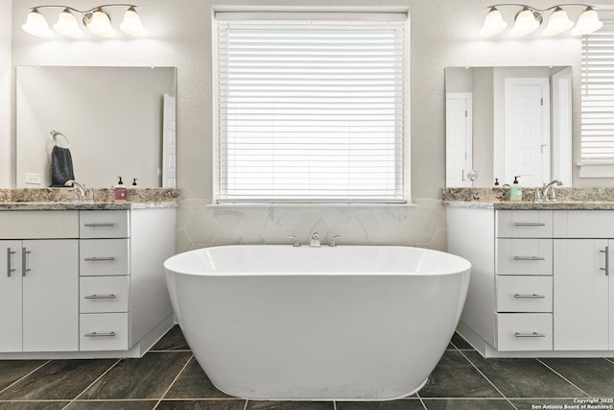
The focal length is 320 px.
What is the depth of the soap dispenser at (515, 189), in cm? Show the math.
Edge pixels: (516, 175), (515, 201)
Physical size: about 17.5 cm
Size in pixels = sqrt((516 - 515)^2 + (201 - 175)^2) = 26 px
Distance from the camera = focal length * physical size / size in pixels = 320 * 17.5 / 26 = 215.4 cm
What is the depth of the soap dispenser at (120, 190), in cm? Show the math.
Edge pixels: (119, 176), (121, 201)
Physical size: about 17.5 cm
Size in pixels = sqrt((121 - 119)^2 + (201 - 176)^2) = 25 px
Distance from the camera = focal length * physical size / size in pixels = 320 * 17.5 / 25 = 224.0 cm
